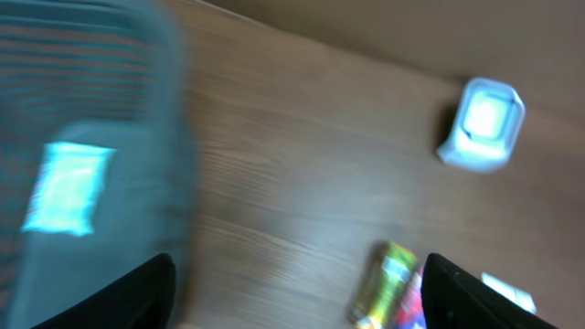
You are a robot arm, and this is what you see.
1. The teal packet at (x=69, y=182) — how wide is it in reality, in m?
about 0.089 m
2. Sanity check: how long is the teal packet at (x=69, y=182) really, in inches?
about 5.3 in
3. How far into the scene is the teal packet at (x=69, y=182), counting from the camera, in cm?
about 44.9 cm
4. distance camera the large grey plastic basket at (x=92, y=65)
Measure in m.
about 0.510 m
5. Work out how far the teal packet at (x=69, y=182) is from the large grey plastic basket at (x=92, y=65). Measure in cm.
about 20.9 cm
